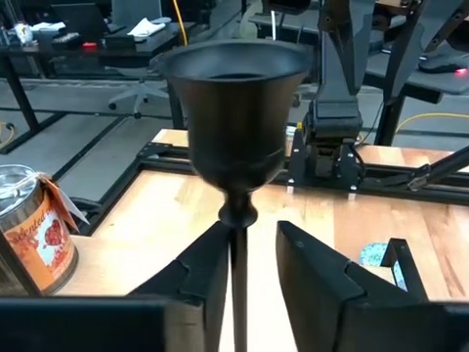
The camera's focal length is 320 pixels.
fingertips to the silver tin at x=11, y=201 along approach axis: 10.7 centimeters
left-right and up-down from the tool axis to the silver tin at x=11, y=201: left by 16.0 centimeters and down by 3.6 centimeters
